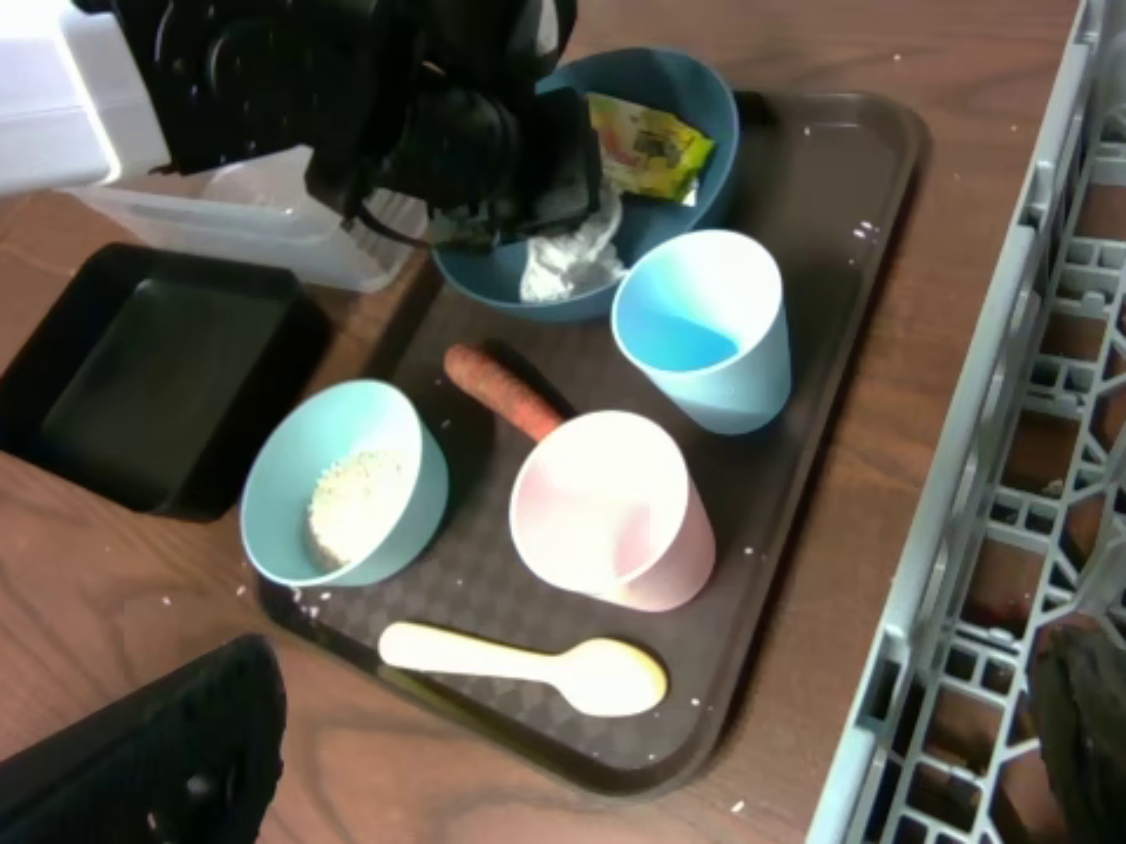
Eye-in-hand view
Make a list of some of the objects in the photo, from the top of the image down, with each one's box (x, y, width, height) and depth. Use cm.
blue bowl: [436, 47, 303, 274], 47.1 cm
dark brown tray: [260, 94, 664, 703], 44.6 cm
yellow snack wrapper: [586, 94, 129, 108], 45.6 cm
blue cup: [612, 230, 179, 204], 37.2 cm
light blue bowl: [239, 380, 209, 206], 44.6 cm
pink cup: [509, 410, 206, 202], 35.4 cm
yellow spoon: [378, 621, 291, 96], 35.1 cm

